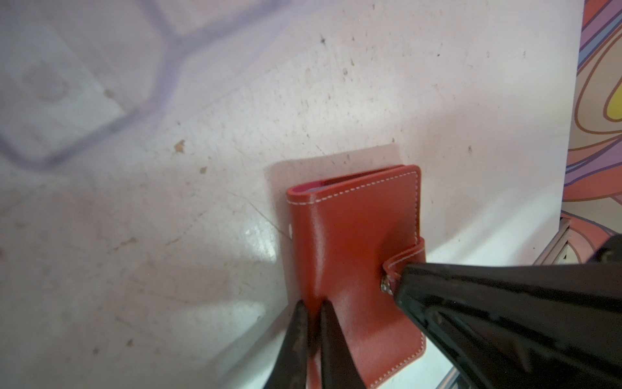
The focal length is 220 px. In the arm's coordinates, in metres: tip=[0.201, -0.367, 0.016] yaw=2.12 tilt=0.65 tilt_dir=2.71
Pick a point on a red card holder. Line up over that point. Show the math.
Red card holder: pixel (355, 214)
Where the gripper would land: (300, 305)
Gap right in the image ≈ 0.015 m
Gap up in the image ≈ 0.042 m
Image right, in the arm's axes = (cos(yaw), sin(yaw)) = (cos(2.12), sin(2.12)) = (-0.522, 0.853)
Image up, in the arm's axes = (-sin(yaw), cos(yaw)) = (-0.853, -0.522)
Move = gap right × image right + gap up × image up = 0.015 × (-0.522, 0.853) + 0.042 × (-0.853, -0.522) = (-0.044, -0.009) m
New position = tip + move = (0.201, -0.367) + (-0.044, -0.009) = (0.157, -0.376) m
Length of the move = √((-0.044)² + (-0.009)²) = 0.045 m
Lined up to begin with (within 0.02 m)? 0.045 ≥ 0.02, so no
